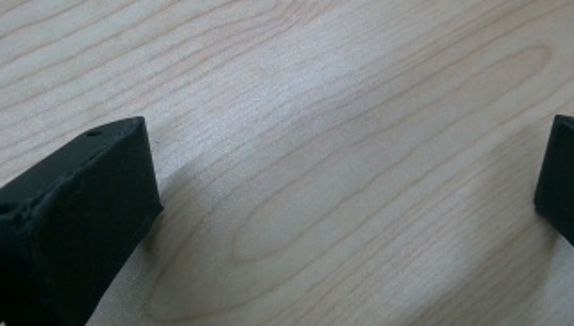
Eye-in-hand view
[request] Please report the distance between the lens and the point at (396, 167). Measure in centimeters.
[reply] 9.9 cm
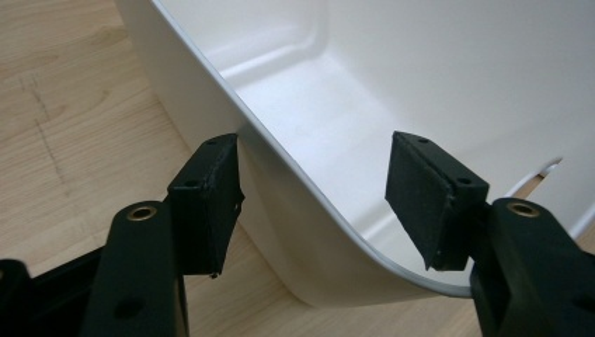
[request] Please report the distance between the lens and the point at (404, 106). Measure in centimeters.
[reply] 27.4 cm
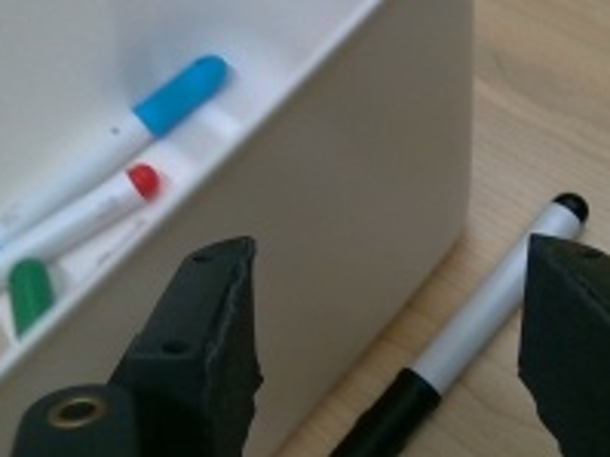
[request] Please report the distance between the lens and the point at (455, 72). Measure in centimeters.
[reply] 16.4 cm
